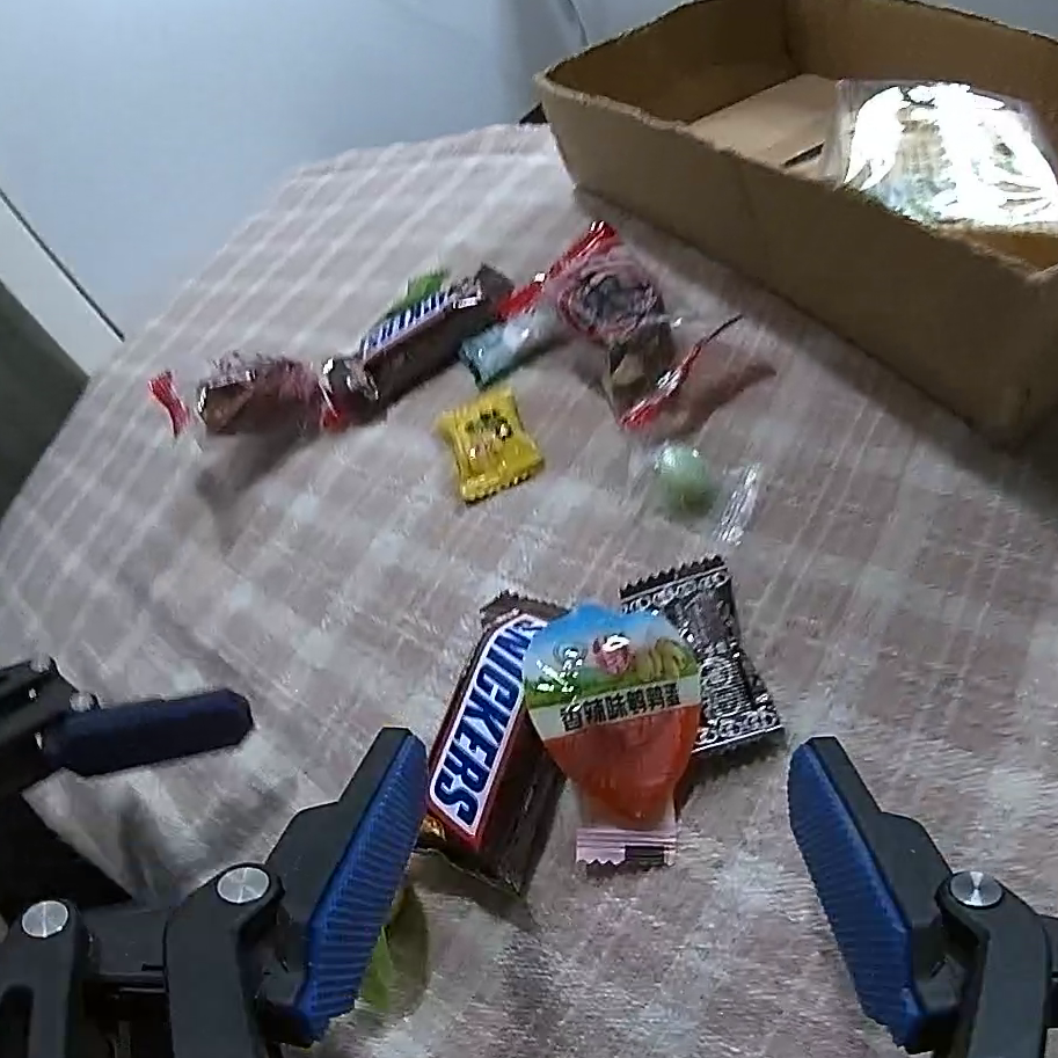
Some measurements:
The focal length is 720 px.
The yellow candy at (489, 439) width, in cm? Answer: ~2.5 cm.
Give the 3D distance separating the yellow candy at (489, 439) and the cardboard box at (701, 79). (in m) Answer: ~0.244 m.
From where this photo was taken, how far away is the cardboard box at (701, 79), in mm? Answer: ~309 mm.
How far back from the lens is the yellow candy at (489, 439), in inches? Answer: ~9.0 in.
